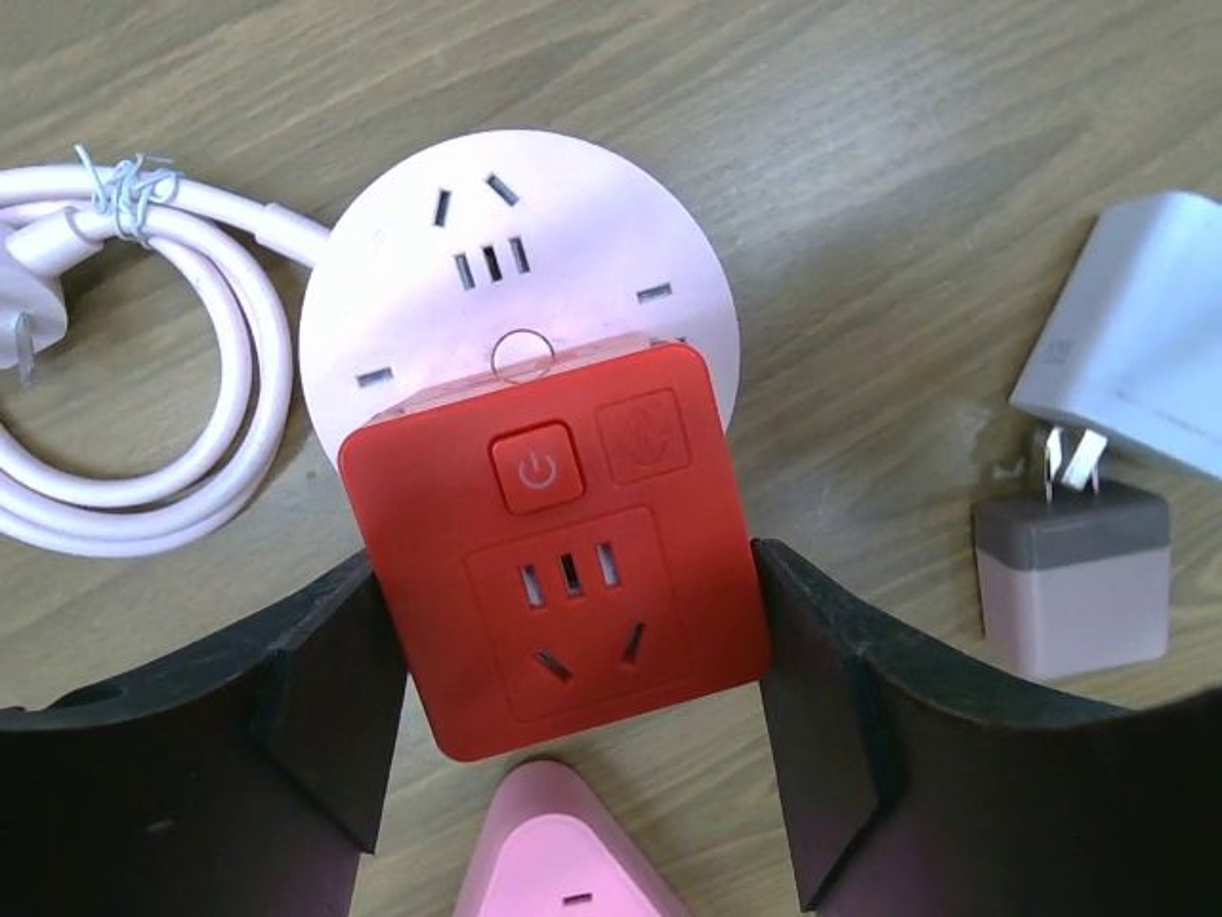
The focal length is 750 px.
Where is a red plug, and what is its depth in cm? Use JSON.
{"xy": [554, 526], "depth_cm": 11.7}
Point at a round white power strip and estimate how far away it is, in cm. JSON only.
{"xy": [506, 247], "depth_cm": 16.5}
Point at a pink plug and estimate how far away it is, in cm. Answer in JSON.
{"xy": [554, 854], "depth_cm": 19.1}
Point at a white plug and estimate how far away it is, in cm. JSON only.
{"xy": [1127, 358], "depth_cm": 17.3}
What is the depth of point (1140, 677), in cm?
22.1
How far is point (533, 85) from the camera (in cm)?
18.8
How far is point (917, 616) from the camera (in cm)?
21.6
